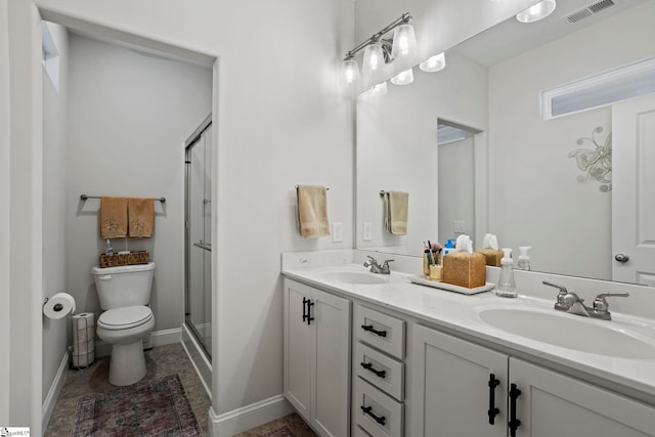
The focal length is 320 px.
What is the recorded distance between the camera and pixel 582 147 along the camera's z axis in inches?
45.5

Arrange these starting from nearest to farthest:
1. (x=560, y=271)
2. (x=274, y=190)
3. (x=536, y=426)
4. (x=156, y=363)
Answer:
(x=536, y=426) → (x=560, y=271) → (x=274, y=190) → (x=156, y=363)

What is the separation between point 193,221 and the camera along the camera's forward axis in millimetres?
2709

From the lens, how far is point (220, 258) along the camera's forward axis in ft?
5.54

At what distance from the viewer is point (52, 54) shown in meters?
2.07

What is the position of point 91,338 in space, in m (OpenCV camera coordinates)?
(-1.85, 0.94, 2.48)

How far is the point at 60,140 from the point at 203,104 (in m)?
1.24

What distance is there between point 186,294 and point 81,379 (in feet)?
2.99

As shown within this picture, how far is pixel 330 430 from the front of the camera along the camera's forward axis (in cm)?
146

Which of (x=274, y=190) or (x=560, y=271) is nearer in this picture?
(x=560, y=271)

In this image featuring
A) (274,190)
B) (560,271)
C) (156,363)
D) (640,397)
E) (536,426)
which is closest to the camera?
(640,397)

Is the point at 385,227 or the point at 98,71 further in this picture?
the point at 98,71

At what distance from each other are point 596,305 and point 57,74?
124 inches

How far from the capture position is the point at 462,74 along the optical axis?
62.2 inches

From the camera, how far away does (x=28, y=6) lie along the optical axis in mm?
1251

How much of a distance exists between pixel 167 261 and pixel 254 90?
6.37 ft

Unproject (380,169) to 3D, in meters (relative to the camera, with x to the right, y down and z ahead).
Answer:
(0.34, -0.32, 2.07)

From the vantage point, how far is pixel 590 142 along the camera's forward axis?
3.72 feet

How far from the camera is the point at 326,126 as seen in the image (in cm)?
207

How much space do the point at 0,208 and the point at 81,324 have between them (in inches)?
78.9

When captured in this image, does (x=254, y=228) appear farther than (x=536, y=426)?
Yes

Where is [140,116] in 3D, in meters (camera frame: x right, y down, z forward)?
(-1.68, -0.92, 2.84)

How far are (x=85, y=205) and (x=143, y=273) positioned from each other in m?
0.73
